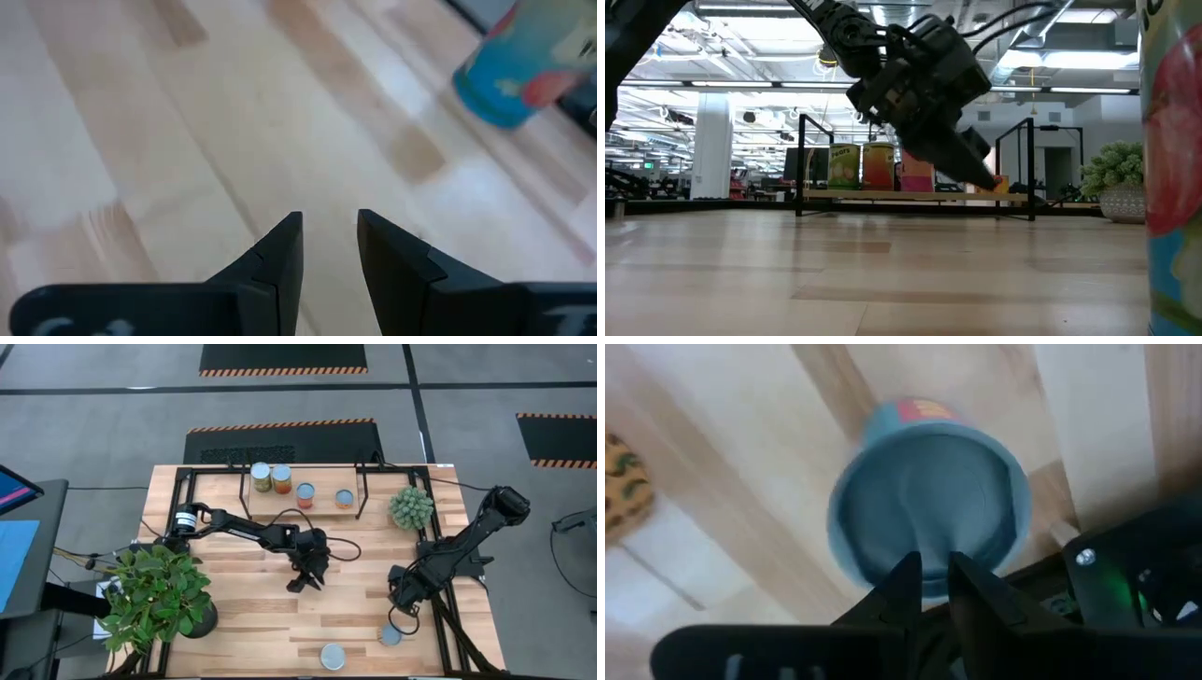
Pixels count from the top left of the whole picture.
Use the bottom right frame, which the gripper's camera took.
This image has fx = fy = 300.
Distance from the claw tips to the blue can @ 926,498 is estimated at 2.5 cm.
